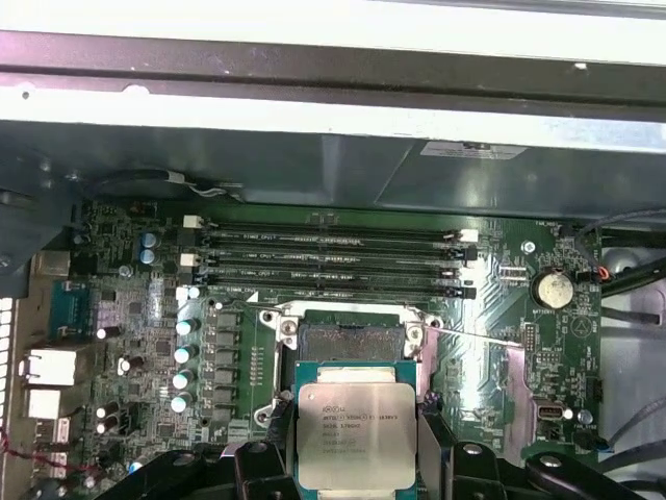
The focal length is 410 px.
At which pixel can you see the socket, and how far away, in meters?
[348, 335], 0.230 meters

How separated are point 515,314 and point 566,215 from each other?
62 mm

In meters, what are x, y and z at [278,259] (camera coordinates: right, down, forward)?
(-0.030, 0.002, 0.233)

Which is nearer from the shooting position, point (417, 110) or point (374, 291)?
point (417, 110)

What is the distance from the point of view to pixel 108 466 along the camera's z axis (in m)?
0.223

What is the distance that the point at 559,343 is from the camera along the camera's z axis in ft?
0.769

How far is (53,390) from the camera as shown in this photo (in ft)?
0.663

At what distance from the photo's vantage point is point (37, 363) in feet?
0.659

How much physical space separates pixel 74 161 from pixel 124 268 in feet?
0.274

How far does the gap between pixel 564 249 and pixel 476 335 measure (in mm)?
72

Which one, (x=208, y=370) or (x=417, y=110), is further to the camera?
(x=208, y=370)

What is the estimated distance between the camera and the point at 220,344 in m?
0.226

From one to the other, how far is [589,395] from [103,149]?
0.887ft

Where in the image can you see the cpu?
(357, 421)

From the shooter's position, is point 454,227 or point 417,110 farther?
point 454,227

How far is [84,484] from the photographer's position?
22.6 cm

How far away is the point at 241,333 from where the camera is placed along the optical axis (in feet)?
0.761

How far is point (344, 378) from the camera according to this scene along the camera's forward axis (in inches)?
6.00

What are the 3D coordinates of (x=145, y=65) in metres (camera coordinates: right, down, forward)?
(-0.039, -0.040, 0.085)
